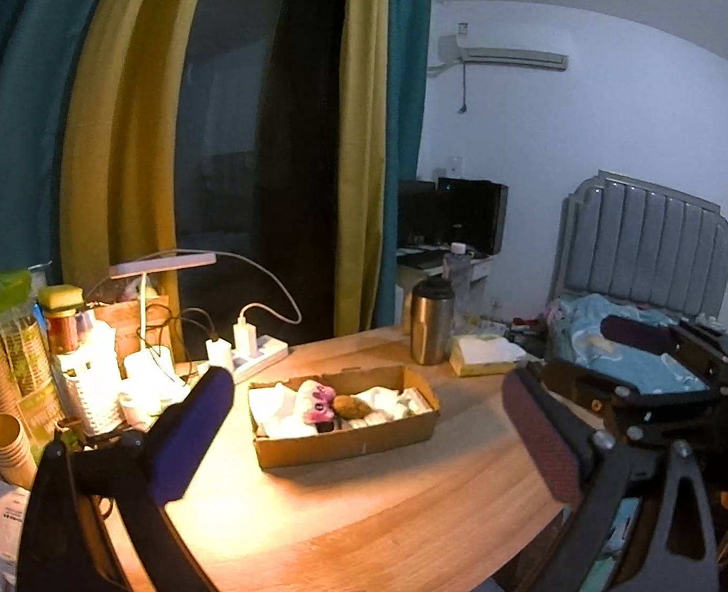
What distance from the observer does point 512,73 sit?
1.738 metres

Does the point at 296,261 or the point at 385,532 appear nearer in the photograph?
the point at 385,532

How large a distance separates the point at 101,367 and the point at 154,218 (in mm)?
318

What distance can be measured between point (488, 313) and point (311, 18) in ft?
7.240

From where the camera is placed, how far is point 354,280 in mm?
1214

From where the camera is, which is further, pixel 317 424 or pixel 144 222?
pixel 144 222

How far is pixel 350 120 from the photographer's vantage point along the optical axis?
40.15 inches

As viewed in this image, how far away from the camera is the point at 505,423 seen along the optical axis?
0.481 m

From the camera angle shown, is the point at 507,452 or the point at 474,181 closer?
the point at 507,452

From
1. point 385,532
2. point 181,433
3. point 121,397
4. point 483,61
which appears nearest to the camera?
point 181,433

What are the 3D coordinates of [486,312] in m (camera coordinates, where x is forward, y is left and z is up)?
(2.312, -0.915, -0.133)

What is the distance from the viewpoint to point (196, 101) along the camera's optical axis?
0.894 m

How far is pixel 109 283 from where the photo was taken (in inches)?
19.10

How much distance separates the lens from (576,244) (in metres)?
1.837

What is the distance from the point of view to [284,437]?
14.49 inches

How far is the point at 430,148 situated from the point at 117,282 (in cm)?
220.6

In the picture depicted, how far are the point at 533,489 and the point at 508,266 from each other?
202.7 centimetres

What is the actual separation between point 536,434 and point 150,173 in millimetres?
696

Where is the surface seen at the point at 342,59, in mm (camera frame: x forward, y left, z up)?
(955, 81, 859)

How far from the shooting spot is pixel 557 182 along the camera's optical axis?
183.1 cm

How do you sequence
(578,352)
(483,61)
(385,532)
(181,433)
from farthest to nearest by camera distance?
(483,61)
(578,352)
(385,532)
(181,433)

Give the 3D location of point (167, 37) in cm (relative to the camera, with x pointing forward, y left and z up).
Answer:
(39.3, 39.3, 50.1)

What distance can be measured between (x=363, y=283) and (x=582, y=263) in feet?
5.223
